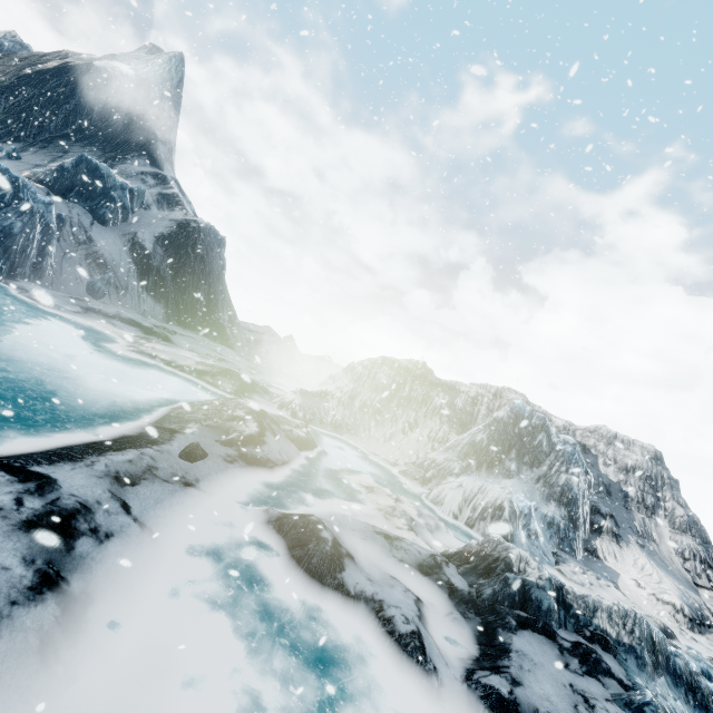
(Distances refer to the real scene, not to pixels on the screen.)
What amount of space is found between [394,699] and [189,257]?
35741 mm

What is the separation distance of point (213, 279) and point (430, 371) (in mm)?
25217

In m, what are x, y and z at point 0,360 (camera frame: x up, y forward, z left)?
(-0.10, 8.95, 8.93)

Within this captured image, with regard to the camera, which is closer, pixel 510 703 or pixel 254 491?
pixel 510 703

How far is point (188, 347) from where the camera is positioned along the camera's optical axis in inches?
888

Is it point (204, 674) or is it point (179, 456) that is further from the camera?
point (179, 456)

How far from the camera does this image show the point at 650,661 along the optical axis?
568 cm

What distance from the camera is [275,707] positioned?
11.4 feet

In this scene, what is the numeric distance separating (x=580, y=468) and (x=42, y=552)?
18092mm

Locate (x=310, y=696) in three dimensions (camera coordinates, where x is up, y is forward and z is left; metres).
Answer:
(-3.59, 3.76, 0.49)

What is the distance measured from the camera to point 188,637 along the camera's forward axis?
3.67 metres

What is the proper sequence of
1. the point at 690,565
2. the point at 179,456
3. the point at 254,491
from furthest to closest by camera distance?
the point at 690,565
the point at 254,491
the point at 179,456

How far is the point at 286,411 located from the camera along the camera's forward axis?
16.1 m

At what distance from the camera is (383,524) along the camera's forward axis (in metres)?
8.38

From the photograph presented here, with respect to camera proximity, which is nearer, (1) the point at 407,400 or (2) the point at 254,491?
(2) the point at 254,491

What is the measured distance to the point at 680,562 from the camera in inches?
567

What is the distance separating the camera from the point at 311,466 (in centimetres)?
1084

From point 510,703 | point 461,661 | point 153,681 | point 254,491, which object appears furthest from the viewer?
point 254,491

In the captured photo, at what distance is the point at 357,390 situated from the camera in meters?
19.5

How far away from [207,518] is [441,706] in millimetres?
4041

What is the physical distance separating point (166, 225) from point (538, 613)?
38681mm

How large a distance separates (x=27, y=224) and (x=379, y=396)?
23.0 m

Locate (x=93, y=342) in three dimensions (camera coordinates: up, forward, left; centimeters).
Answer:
(56, 1430, 1057)
